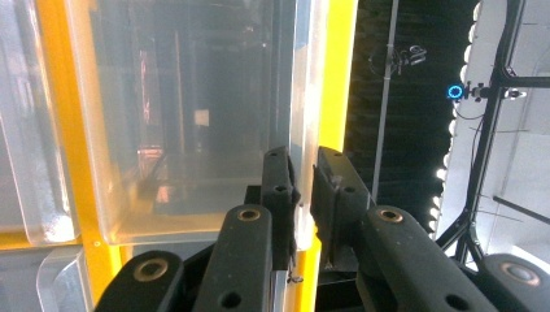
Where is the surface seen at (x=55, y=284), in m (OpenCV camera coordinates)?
(-0.088, 0.052, 0.113)

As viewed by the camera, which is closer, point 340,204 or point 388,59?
point 340,204

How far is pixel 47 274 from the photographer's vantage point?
11.1 cm

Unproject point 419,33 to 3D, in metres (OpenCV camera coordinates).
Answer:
(1.146, -0.967, 2.197)

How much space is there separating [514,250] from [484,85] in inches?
96.38

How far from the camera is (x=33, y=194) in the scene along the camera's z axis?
0.10 m

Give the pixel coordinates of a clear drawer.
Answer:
[195,117]

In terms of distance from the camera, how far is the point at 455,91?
4.715 feet

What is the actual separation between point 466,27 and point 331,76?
9.597 feet

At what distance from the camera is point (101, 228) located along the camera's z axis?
99 mm

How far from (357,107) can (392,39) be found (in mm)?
562

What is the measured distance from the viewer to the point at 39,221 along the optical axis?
0.10 metres

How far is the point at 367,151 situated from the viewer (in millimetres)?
2344

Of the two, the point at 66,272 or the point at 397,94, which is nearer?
the point at 66,272

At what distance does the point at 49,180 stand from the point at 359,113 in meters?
2.31

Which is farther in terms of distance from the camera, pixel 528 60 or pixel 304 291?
pixel 528 60

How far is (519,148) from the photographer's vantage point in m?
2.76

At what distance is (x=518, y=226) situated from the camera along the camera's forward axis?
2787 millimetres
